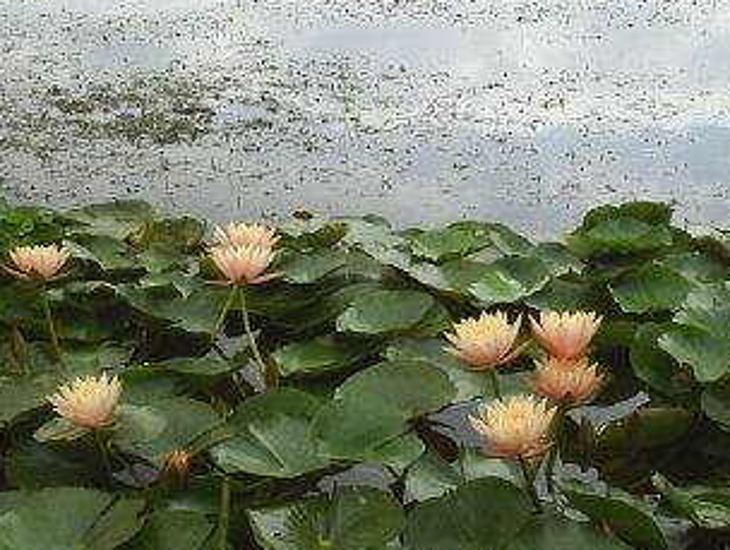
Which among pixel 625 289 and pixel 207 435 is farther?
pixel 625 289

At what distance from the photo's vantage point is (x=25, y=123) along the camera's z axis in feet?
11.4

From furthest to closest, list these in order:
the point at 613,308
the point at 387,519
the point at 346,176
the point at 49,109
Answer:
the point at 49,109 > the point at 346,176 > the point at 613,308 > the point at 387,519

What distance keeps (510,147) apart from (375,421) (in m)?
1.80

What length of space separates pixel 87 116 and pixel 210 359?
1.95 metres

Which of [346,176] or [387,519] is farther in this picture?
[346,176]

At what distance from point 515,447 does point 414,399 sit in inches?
12.5

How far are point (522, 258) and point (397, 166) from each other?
1.04m

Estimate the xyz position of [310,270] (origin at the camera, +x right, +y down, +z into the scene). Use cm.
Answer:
(-9, -1, 198)

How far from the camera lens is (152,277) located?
2.02 metres

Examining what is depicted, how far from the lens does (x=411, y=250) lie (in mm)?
2131

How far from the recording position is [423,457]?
1455 millimetres

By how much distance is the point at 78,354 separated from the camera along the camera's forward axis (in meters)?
1.86

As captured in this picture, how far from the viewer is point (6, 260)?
204 centimetres

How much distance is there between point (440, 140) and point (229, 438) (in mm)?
1869

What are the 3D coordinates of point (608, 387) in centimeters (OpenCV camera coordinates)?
(38, 17, 177)

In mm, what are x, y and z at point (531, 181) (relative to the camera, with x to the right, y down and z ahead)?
(418, -234, 2860)

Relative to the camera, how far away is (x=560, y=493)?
137cm

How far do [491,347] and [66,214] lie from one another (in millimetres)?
1271

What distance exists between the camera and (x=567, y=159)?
3014 millimetres

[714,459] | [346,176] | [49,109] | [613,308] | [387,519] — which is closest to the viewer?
[387,519]

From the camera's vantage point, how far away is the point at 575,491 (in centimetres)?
130

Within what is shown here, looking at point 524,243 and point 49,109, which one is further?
point 49,109
